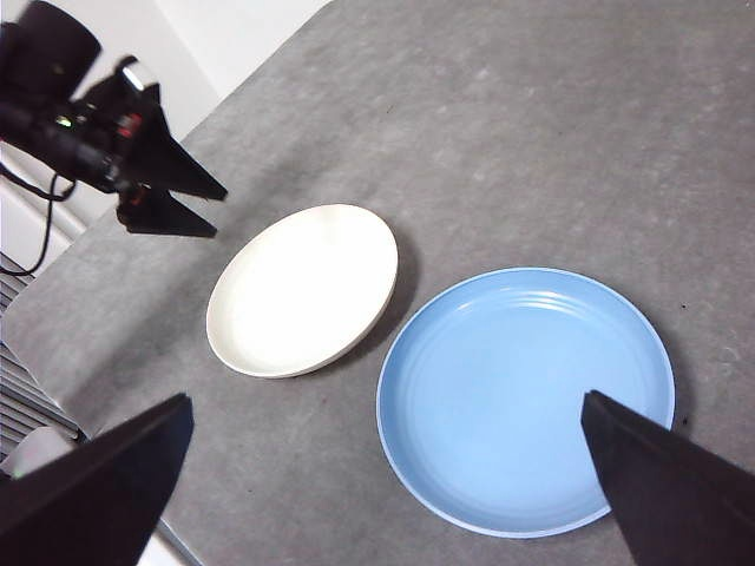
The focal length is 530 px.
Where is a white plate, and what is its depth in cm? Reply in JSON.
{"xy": [308, 288], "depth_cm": 52.4}
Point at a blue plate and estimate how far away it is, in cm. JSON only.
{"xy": [488, 372], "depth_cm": 39.4}
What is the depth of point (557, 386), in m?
0.372
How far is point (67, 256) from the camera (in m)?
0.733
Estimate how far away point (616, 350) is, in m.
0.371
